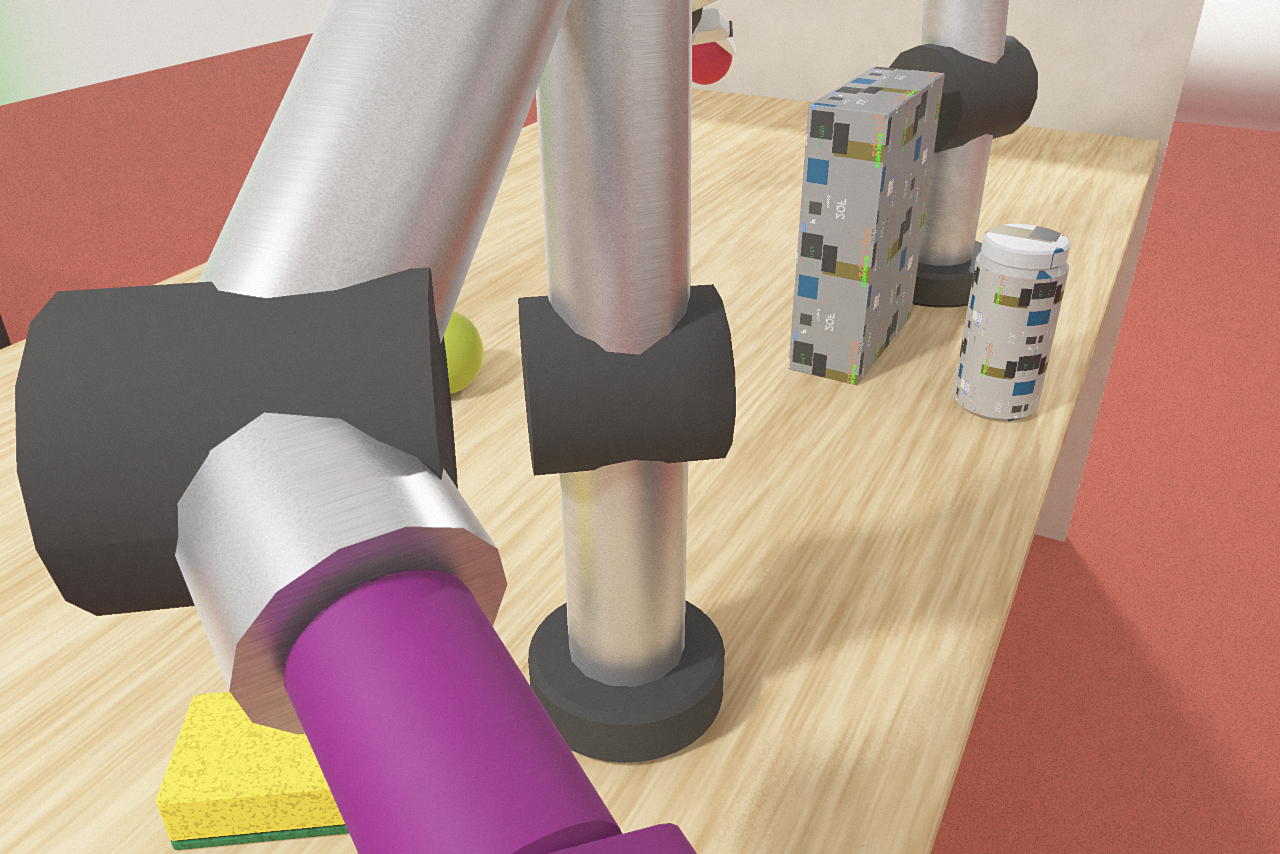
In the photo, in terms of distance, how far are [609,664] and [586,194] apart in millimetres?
242

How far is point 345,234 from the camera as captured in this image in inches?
9.74

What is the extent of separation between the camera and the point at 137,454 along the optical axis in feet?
0.72

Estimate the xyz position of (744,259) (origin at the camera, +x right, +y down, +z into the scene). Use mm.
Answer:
(115, -184, 1124)

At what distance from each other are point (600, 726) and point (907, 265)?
0.57 metres

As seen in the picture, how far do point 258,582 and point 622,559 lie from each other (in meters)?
0.29

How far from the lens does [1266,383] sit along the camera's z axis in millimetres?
2416

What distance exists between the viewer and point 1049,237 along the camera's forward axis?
770mm

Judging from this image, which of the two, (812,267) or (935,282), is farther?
(935,282)

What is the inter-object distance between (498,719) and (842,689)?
420 millimetres

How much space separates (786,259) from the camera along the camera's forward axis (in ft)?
3.69

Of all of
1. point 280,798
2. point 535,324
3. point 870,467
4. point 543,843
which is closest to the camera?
point 543,843

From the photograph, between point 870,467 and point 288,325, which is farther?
point 870,467

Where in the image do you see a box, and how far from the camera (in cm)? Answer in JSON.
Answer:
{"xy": [861, 219], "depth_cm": 80.4}

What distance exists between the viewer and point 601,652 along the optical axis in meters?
0.52

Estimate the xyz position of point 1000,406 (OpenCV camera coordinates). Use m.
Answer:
(0.285, -0.016, 0.808)

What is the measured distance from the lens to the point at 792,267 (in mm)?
1103

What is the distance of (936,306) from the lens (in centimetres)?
101.0
